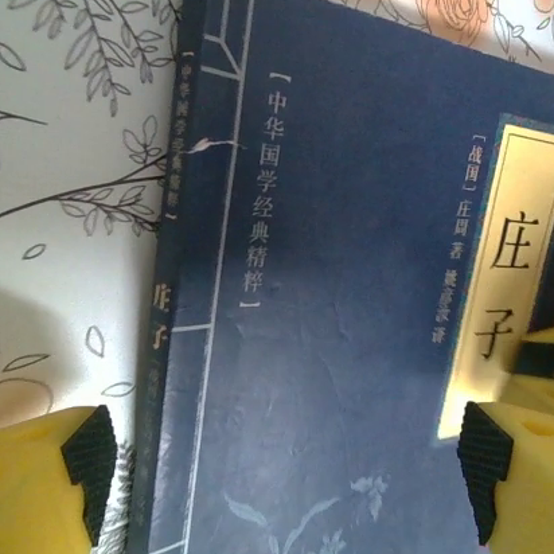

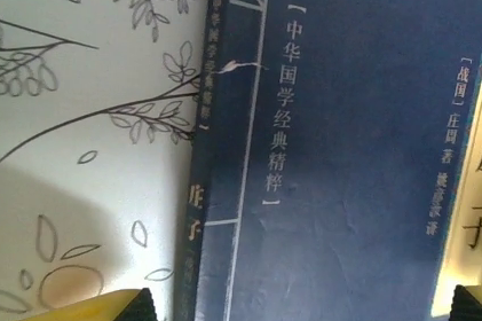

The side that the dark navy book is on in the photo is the right.
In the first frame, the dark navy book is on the right.
